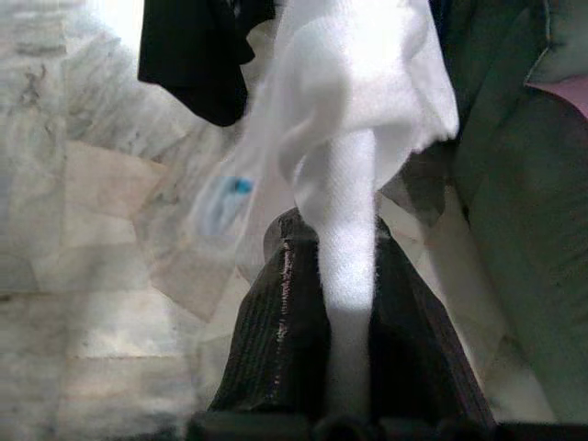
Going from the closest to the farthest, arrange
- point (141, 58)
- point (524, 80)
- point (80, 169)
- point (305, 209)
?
1. point (305, 209)
2. point (141, 58)
3. point (524, 80)
4. point (80, 169)

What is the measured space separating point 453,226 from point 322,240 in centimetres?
100.0

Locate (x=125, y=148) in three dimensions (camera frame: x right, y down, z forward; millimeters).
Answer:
(-495, -195, 1079)

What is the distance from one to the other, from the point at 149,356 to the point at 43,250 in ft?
1.267

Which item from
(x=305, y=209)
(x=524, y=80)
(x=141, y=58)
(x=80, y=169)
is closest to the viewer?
(x=305, y=209)

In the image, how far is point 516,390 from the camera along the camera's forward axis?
76.9cm

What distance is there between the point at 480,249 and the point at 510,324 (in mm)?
177

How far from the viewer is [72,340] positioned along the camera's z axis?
30.62 inches

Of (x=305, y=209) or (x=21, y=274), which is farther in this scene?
(x=21, y=274)

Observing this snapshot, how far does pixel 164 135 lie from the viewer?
1.119 meters

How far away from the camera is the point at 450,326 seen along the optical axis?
6.3 cm

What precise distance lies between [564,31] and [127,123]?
1096 millimetres

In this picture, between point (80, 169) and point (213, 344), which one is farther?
point (80, 169)

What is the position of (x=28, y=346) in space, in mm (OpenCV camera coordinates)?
(-558, 275, 772)

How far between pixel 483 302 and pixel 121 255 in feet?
2.804

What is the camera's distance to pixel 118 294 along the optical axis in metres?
0.831

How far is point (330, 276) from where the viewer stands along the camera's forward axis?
0.202ft

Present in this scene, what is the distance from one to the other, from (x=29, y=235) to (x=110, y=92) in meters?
0.566

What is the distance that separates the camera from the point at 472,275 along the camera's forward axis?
2.926ft

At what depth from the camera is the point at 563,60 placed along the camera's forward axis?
60.4 cm

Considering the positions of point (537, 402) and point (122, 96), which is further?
point (122, 96)

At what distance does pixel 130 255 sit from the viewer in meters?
0.882

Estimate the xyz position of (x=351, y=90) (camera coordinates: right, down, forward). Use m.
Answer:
(0.009, -0.021, 0.063)
